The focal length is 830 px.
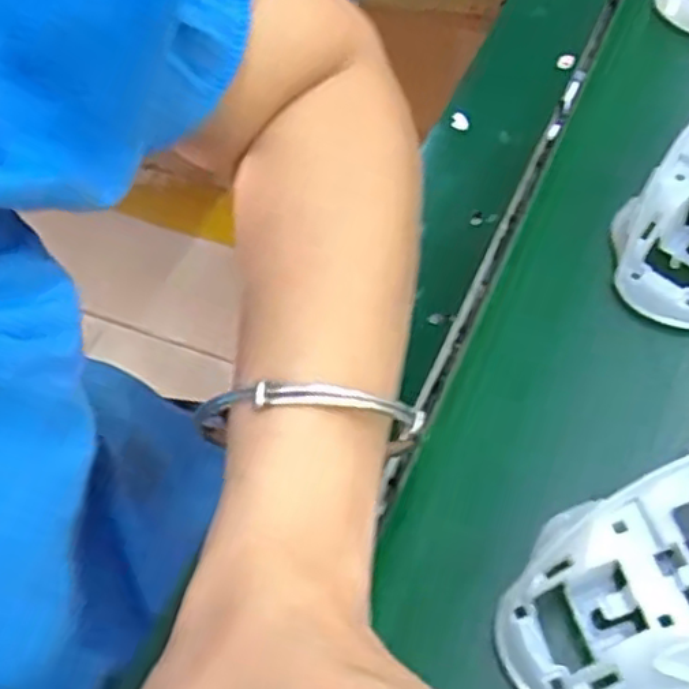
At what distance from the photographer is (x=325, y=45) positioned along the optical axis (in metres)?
0.286

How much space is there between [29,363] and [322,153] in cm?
11.5

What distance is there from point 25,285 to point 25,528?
59mm

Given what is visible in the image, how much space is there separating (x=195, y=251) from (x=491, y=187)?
1.036 metres

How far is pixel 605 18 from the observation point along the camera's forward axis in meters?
0.404

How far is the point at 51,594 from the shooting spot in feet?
0.749

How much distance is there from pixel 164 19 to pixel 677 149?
0.639ft

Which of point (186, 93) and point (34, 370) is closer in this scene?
point (34, 370)

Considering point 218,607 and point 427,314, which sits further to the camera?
point 427,314

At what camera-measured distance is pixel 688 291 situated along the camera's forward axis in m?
0.296

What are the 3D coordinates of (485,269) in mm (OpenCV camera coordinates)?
(57, -31, 334)

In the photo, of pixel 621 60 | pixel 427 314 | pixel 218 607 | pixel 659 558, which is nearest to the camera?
pixel 218 607

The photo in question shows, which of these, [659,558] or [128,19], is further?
[659,558]

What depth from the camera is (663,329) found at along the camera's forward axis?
303mm

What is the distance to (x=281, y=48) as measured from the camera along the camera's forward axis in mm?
284

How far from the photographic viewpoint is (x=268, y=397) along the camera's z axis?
0.765 feet

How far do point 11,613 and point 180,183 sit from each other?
45.67 inches

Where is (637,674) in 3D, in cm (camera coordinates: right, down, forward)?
(8.1, 9.1, 22.4)

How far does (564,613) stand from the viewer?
252 mm

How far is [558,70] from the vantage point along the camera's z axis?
382mm

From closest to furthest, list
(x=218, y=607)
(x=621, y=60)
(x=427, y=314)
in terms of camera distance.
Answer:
(x=218, y=607) → (x=427, y=314) → (x=621, y=60)

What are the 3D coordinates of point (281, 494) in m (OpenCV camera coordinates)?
(-0.016, 0.039, 0.221)

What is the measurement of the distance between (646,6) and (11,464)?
0.361 meters
